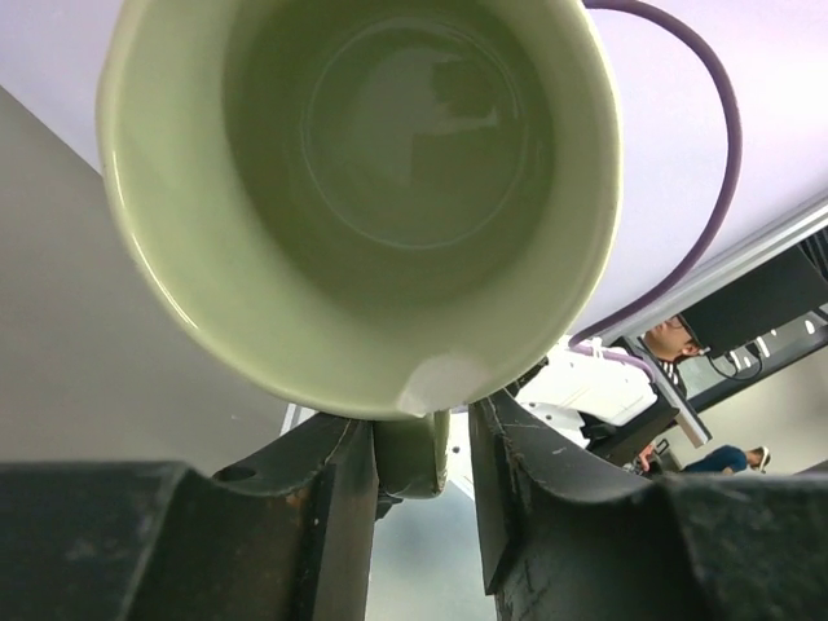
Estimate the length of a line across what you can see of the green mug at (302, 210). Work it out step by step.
Physical span ≈ 8.6 cm
Edge pixels: (114, 210), (617, 210)
Span in pixels = 617 − 114 = 503 px
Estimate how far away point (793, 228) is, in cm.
70.6
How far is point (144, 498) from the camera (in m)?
0.033
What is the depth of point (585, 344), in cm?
45.2
